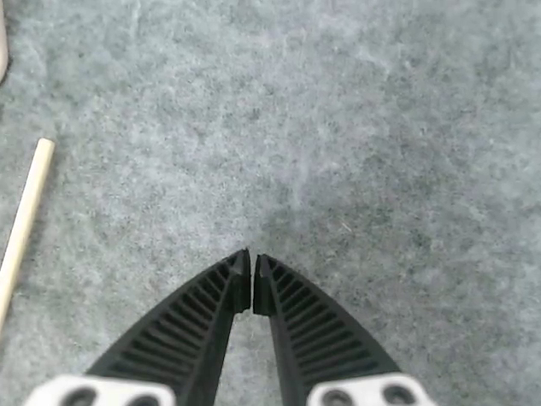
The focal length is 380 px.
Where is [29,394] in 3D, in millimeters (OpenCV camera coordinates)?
(-93, 74, 149)

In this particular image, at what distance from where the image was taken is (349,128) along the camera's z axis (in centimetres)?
15.0

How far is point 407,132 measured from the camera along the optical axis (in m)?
0.147

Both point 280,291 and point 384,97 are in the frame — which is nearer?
point 280,291

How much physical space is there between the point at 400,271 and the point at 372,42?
9.0 cm

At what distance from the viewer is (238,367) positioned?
0.142 metres

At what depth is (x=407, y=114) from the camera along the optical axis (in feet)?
0.484

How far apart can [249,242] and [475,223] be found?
0.084 meters

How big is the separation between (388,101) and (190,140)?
3.15 inches

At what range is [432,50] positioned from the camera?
0.491ft

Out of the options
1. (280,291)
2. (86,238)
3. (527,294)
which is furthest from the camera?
(86,238)

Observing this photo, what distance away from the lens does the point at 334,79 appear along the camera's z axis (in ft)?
0.502

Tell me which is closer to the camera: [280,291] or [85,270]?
[280,291]

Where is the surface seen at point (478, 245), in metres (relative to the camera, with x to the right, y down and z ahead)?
(0.075, 0.015, 0.139)

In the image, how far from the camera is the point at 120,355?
83 mm

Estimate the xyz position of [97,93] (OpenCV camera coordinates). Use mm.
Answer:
(-72, -46, 164)

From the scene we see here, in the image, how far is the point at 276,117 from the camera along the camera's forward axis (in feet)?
0.505

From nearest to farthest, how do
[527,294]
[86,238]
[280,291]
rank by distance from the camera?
[280,291] → [527,294] → [86,238]

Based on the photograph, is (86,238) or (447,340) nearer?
(447,340)

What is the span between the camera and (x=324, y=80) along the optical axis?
0.153 m

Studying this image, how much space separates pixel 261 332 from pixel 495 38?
0.472 feet

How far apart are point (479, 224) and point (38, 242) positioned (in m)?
0.170

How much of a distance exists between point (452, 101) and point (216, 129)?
9.2 centimetres
